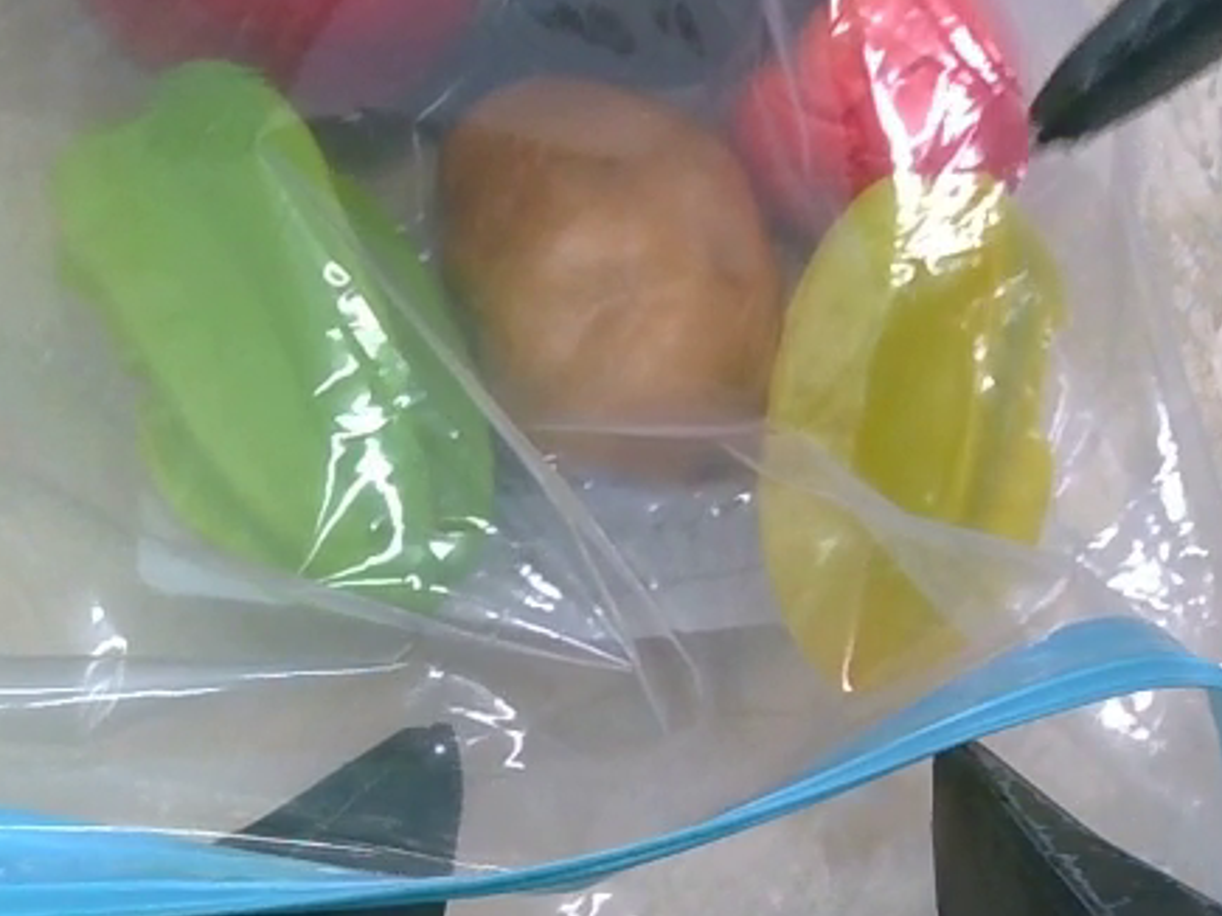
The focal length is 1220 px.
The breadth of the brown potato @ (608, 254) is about 6cm.
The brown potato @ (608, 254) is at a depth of 21cm.
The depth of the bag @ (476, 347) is 21cm.
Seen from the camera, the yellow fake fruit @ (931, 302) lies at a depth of 23cm.
